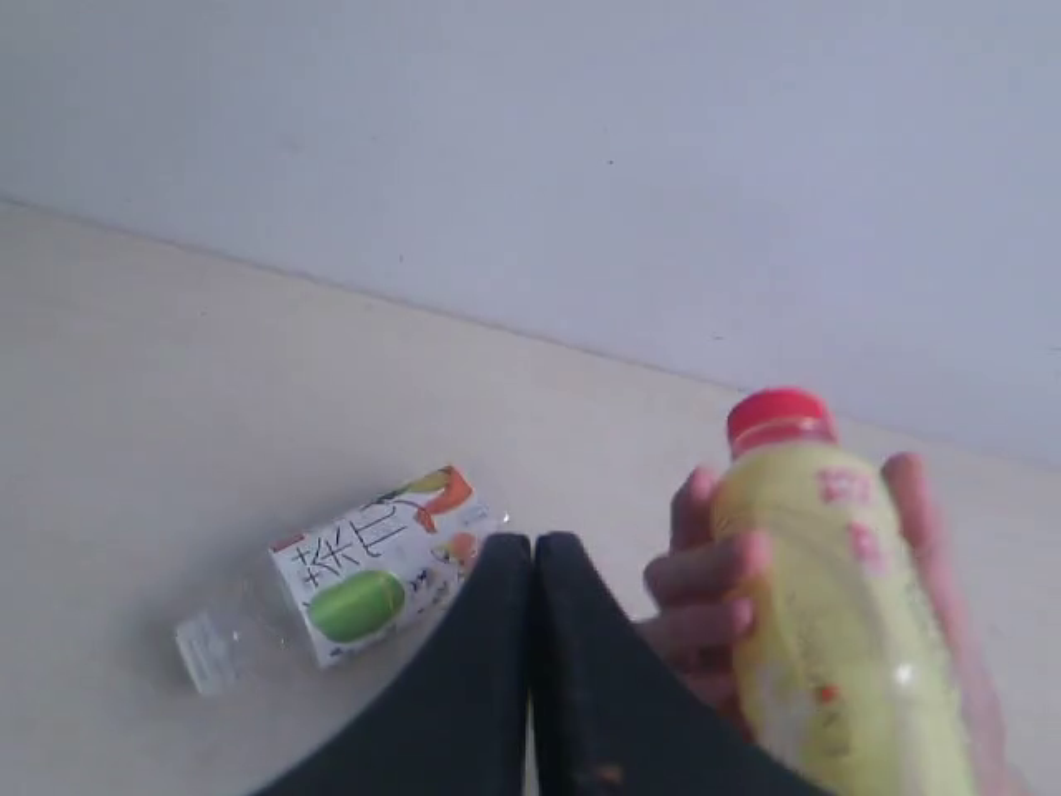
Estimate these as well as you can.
The bottle seen at 337,587 is roughly 69 millimeters across.
